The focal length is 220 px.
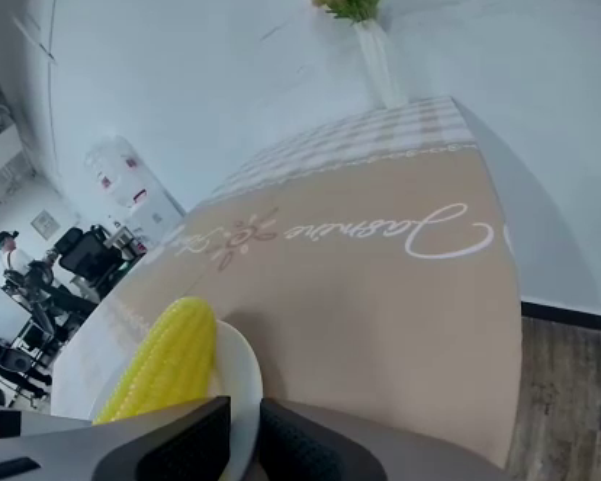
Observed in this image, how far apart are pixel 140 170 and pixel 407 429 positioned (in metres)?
1.68

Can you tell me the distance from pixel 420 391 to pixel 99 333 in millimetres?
413

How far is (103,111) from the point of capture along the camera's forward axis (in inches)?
38.47

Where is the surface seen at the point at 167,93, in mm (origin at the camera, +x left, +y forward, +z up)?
(521, 777, 665)

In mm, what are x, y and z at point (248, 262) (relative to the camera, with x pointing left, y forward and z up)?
(50, 211, -21)

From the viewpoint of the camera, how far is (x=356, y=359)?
0.10 meters

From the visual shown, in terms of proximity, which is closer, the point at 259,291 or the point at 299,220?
the point at 259,291

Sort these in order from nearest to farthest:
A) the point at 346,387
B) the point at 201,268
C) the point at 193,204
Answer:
the point at 346,387 < the point at 201,268 < the point at 193,204

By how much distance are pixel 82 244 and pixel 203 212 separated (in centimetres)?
232.6

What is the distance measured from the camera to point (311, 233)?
0.21 meters

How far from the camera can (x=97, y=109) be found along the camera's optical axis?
3.213 feet

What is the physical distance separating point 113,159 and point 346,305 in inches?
64.54

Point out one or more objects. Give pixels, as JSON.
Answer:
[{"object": "corn", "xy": [163, 353]}]

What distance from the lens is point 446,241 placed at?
139 mm

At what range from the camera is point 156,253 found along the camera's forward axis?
1.294 feet

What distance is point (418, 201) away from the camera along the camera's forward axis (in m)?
0.18

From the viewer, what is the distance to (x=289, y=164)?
0.44 meters

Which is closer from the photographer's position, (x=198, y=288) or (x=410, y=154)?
(x=198, y=288)
